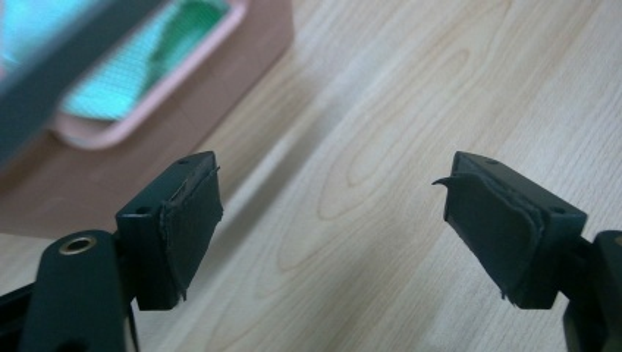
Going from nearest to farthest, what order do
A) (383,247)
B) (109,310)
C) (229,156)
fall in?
(109,310) < (383,247) < (229,156)

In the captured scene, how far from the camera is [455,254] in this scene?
0.142m

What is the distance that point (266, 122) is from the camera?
0.563 feet

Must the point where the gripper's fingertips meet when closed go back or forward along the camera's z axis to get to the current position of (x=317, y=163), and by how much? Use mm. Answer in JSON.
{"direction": "forward", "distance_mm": 50}

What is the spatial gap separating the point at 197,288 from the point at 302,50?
14.0 centimetres

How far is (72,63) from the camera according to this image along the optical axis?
0.275 ft

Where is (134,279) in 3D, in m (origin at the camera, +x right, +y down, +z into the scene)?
(-0.040, 0.023, 0.072)

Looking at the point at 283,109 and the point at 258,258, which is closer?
the point at 258,258

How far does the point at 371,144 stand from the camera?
163 millimetres

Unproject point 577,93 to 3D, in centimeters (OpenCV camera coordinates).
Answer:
(14.0, -4.4, 16.6)

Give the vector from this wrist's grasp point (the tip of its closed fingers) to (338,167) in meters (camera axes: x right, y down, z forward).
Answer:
(0.004, -0.006, 0.048)

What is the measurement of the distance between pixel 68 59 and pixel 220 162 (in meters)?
0.087

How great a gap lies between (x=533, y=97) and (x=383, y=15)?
96 millimetres

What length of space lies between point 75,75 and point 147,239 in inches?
2.07

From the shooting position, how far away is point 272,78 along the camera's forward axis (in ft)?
0.595

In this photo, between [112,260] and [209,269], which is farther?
[209,269]

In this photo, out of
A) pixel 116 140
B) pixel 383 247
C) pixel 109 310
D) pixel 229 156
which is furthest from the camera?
pixel 229 156

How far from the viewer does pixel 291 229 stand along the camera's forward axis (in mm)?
150

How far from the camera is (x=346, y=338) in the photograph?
133mm

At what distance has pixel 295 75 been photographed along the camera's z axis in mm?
181

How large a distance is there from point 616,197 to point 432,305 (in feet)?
0.331

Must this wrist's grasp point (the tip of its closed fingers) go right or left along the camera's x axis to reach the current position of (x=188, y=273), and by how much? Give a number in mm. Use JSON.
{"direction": "left", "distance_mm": 41}

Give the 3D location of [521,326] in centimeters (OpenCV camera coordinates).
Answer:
(8.7, 6.2, 13.0)

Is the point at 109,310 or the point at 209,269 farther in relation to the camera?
the point at 209,269

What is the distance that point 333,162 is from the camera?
0.161m

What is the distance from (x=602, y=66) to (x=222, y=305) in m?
0.229

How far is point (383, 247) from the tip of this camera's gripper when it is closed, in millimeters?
51
